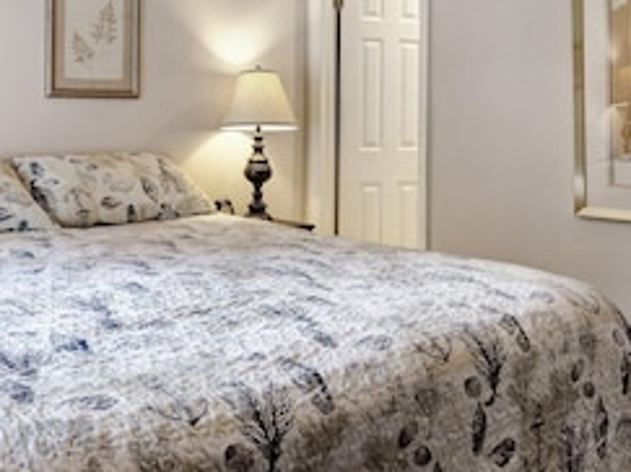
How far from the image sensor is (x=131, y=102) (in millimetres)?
3475

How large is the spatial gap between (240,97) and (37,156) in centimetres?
104

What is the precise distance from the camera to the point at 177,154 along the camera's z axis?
3715 millimetres

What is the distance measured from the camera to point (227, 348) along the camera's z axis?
1.45 meters

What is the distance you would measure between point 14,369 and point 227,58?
2807mm

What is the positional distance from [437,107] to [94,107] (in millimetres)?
1553

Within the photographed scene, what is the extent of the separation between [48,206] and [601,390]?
1881 mm

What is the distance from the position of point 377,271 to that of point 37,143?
5.61 feet

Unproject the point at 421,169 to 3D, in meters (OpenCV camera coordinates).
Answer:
(0.46, -0.32, 3.82)

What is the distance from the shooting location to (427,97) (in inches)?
148

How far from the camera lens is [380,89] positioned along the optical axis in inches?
172

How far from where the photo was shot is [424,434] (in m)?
1.54

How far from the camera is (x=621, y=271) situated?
10.8 ft

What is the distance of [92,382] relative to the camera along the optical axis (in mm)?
1245

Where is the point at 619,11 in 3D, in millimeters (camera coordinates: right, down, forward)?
(1097, -850, 3118)

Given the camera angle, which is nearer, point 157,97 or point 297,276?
point 297,276

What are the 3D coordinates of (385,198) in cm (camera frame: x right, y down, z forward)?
(35, -22, 448)

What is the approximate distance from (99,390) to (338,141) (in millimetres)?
3191

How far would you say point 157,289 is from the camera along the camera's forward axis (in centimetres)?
186
